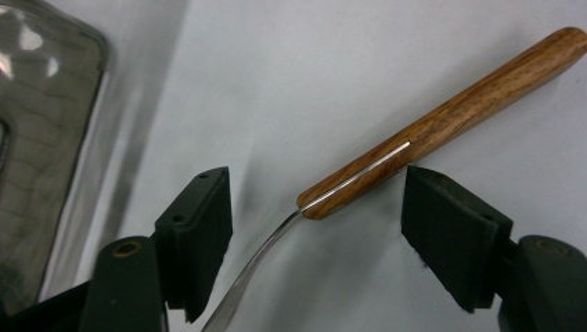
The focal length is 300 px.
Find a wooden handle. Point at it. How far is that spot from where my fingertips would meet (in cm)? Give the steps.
Where the fingertips would meet: at (318, 186), depth ≈ 11.4 cm
Wooden handle: at (530, 69), depth ≈ 8.7 cm
Ahead = object depth - fingertip depth = 8.7 - 11.4 = -2.7 cm
Right of the fingertips ≈ 6.0 cm
Down from the fingertips ≈ -3.6 cm
Distance = √(ahead² + right² + down²) = √((-2.7)² + 6.0² + (-3.6)²) = 7.5 cm
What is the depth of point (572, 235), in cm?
10.4
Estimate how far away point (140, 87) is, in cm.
11.8
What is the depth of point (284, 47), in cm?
11.1
